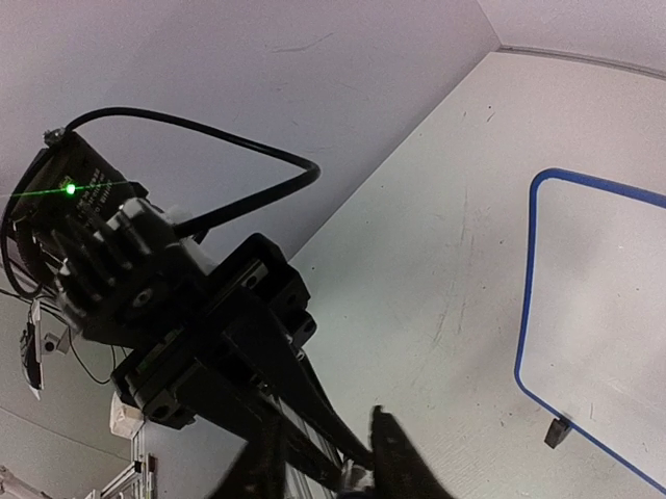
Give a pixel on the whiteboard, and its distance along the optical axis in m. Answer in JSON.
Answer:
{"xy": [613, 312], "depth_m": 0.176}

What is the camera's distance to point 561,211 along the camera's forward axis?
194 millimetres

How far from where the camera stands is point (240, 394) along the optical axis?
0.129 meters

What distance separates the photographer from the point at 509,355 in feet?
1.096

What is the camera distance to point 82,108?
47.9 cm

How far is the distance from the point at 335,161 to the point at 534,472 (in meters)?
0.603

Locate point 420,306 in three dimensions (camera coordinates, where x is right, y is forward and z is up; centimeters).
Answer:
(12.4, 45.1, -7.3)

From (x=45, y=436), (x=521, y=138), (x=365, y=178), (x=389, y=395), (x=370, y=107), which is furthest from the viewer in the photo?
(x=45, y=436)

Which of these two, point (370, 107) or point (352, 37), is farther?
point (370, 107)

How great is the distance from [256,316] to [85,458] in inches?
79.67

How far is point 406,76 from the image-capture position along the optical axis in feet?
2.114

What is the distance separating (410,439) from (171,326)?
31.0 cm

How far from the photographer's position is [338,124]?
651 millimetres

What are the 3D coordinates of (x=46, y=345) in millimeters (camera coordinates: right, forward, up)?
(-656, 645, -225)

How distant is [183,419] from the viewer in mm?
148

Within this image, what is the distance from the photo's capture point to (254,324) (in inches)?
5.47

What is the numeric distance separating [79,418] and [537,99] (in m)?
1.953

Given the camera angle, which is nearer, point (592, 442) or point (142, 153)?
point (592, 442)
